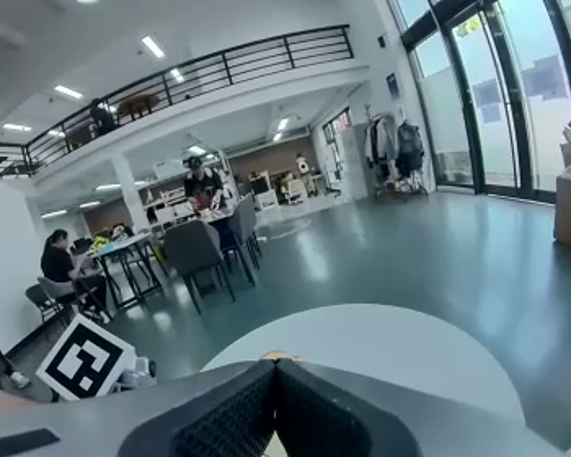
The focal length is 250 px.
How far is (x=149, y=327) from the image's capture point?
215.6 centimetres

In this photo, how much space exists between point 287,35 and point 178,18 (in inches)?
92.15

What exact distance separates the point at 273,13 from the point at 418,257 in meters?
5.336

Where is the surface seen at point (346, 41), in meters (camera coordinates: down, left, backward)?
(-3.900, -1.296, -4.452)

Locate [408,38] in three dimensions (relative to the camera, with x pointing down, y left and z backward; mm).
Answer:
(-3092, -2009, -3267)

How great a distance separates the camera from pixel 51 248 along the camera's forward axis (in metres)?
1.946

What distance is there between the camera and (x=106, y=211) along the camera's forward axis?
673.2cm

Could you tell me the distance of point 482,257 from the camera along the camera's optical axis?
5.634 feet

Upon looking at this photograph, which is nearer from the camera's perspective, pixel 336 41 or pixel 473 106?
pixel 473 106

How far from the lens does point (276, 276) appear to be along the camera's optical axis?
8.500 ft

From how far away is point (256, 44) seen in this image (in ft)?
13.882

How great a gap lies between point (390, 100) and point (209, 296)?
171.22 inches

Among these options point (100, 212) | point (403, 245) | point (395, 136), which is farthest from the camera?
point (100, 212)

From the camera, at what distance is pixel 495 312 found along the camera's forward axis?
3.763 feet

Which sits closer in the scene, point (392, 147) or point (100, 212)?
point (392, 147)

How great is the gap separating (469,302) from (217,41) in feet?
18.569

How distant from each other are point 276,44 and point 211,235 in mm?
4443

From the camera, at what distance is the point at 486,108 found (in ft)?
8.195

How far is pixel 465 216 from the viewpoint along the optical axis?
2557 millimetres

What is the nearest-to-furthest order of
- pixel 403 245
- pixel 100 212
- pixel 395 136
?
1. pixel 403 245
2. pixel 395 136
3. pixel 100 212

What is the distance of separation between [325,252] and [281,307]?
3.592ft

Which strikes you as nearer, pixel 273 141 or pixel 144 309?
pixel 144 309

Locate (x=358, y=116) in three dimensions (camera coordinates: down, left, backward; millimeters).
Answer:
(-2579, -1676, -5369)
